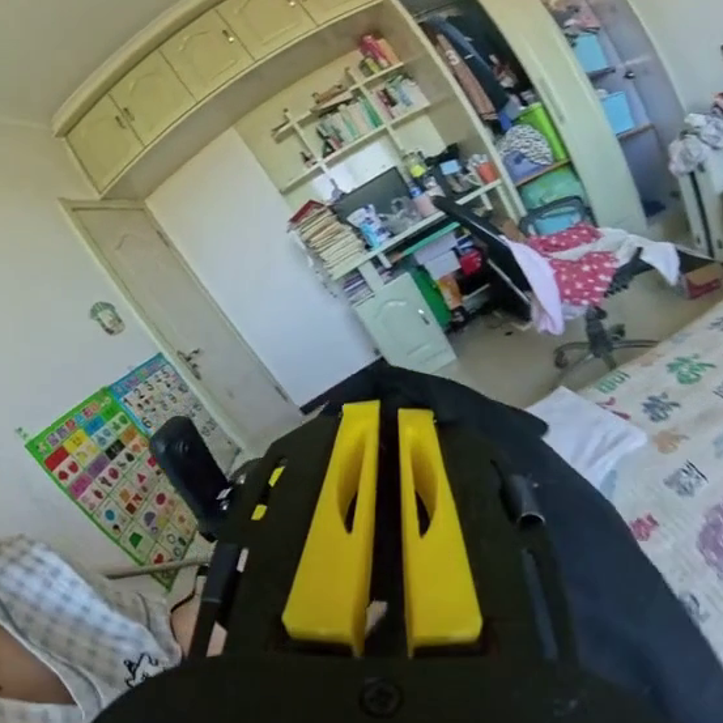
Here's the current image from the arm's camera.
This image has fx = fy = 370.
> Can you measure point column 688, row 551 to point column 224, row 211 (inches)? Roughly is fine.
Straight line: 114 inches.
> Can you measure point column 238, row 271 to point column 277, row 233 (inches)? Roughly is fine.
Straight line: 16 inches.
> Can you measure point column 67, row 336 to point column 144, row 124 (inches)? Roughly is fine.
Straight line: 53 inches.
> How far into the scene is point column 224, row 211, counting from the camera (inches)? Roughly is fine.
It's 97 inches away.
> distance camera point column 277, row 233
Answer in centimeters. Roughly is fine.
Close to 253 centimeters.
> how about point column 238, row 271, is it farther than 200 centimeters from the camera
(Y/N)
Y
